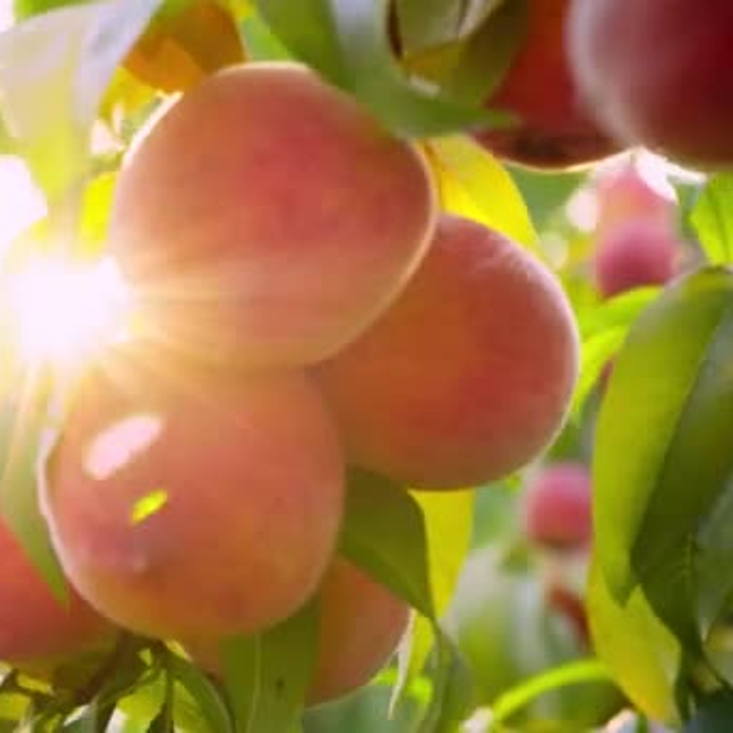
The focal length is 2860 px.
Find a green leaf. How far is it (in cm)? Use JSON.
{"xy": [440, 573], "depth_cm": 76.9}
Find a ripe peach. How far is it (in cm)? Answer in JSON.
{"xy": [266, 217], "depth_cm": 63.2}
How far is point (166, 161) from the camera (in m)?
0.635
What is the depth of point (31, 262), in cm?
67.8
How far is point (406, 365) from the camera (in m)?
0.669
